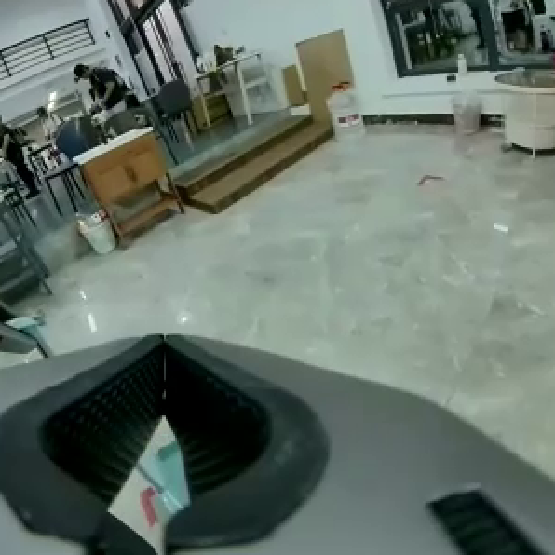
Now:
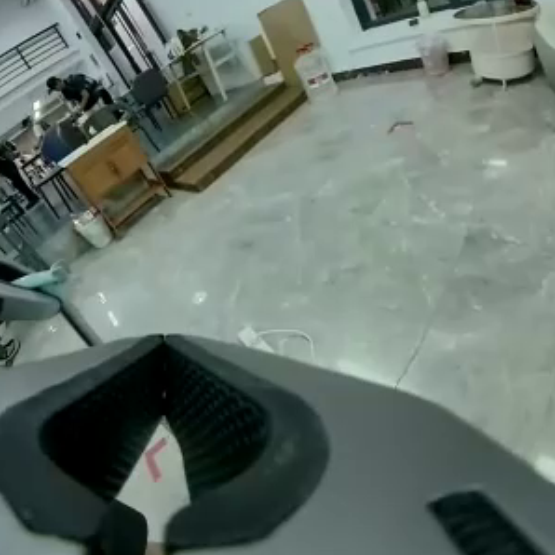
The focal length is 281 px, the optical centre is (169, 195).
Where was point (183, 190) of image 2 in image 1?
[198, 209]
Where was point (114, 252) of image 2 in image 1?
[117, 261]
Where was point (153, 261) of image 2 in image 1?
[161, 280]
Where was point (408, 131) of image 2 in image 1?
[438, 186]
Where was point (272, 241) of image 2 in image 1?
[296, 279]
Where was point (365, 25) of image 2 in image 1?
[402, 72]
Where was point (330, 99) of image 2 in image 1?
[357, 140]
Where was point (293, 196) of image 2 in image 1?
[318, 235]
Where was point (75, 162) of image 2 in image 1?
[92, 161]
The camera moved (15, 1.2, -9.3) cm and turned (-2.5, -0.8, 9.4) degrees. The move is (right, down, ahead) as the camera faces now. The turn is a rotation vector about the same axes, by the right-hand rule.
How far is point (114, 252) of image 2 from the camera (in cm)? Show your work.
In image 1: (117, 261)
Lens distortion: small
Without the rotation = (117, 261) rotated by (2.5, 0.8, -9.4) degrees = (132, 255)
Shift in x = 132 - 114 = 18 px
Pixels from centre = 132 - 169 = -37 px
Depth = (focal length * move right - pixels from centre * move ahead) / shift = (281 * 15 - (-37) * (-9.3)) / 18 = (4215 - 344.1) / 18 = 3870.9 / 18 = 215.1 cm
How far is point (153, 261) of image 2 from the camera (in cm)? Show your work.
In image 1: (161, 280)
Lens distortion: small
Without the rotation = (161, 280) rotated by (2.5, 0.8, -9.4) degrees = (178, 267)
Shift in x = 178 - 153 = 25 px
Pixels from centre = 178 - 169 = 9 px
Depth = (focal length * move right - pixels from centre * move ahead) / shift = (281 * 15 - 9 * (-9.3)) / 25 = (4215 - (-83.7)) / 25 = 4298.7 / 25 = 171.9 cm
